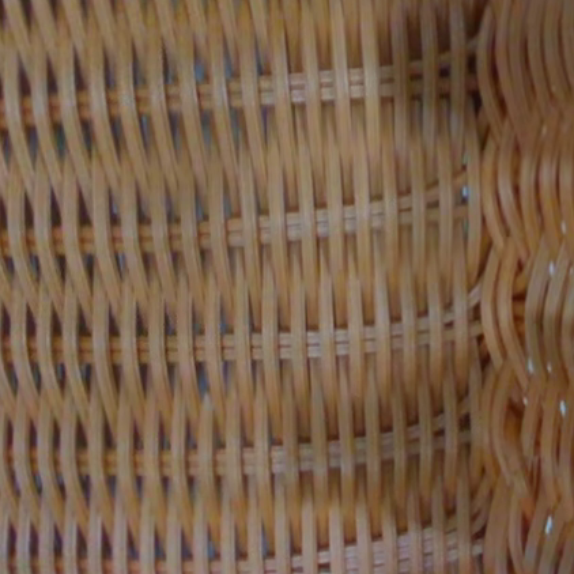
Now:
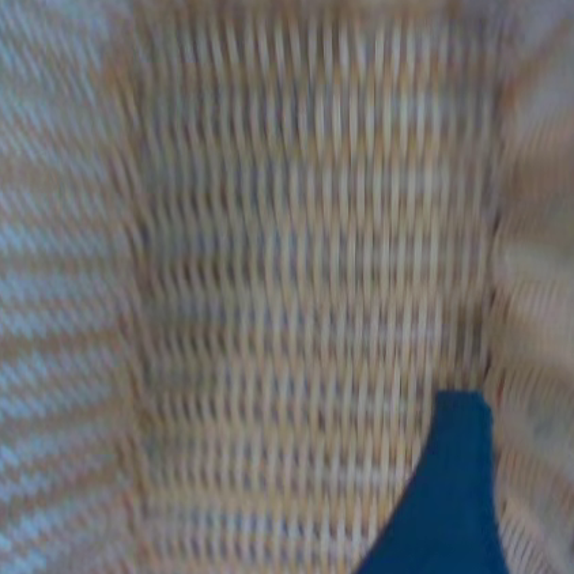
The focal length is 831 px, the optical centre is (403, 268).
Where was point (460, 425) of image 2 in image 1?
on the gripper
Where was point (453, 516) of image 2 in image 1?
on the gripper
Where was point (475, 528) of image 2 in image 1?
on the gripper
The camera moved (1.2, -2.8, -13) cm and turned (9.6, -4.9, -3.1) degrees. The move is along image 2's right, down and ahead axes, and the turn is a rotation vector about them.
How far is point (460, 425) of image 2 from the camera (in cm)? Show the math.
In image 1: it moves with the camera, so can't triangulate
Estimated depth ~ 11.3 cm
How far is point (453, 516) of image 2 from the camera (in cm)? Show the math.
In image 1: it moves with the camera, so can't triangulate
Estimated depth ~ 9.2 cm
